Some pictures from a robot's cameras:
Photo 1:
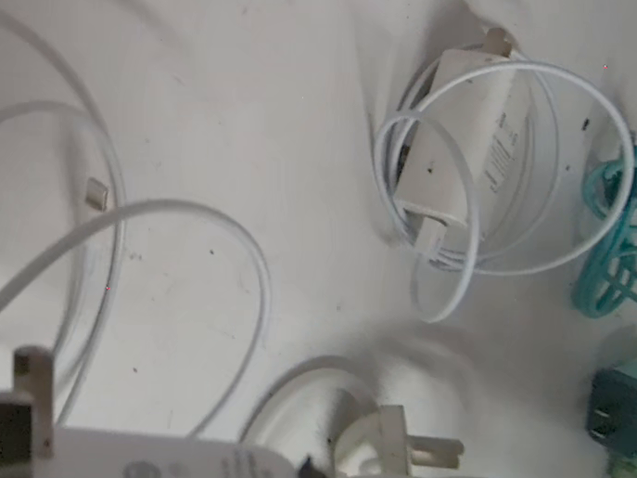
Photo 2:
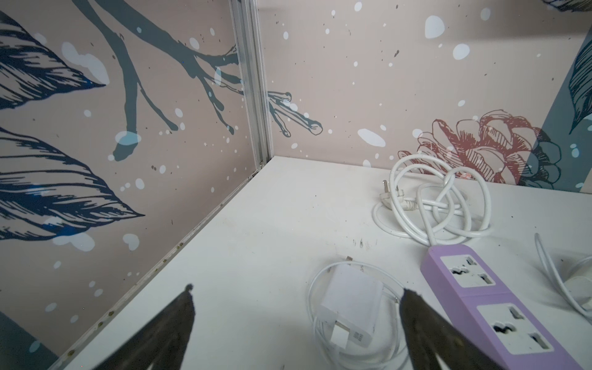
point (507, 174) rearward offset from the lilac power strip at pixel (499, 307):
228 mm
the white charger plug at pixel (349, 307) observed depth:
186 mm
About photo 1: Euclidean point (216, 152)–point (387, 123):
79 mm
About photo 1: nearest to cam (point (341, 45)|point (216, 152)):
point (216, 152)
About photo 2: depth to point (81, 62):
224 mm
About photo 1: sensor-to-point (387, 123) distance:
257 mm
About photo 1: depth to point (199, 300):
216 mm
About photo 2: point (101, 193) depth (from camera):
255 mm
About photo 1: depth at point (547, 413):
432 mm
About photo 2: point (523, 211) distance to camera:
317 mm
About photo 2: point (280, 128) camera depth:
537 mm
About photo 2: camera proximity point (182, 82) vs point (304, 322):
point (304, 322)
